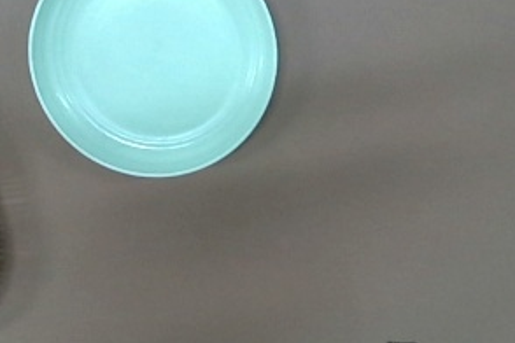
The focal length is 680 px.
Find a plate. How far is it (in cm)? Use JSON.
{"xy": [155, 51], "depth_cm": 55.7}
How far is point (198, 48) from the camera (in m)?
0.555
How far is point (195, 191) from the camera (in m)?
0.586
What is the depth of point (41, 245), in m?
0.603
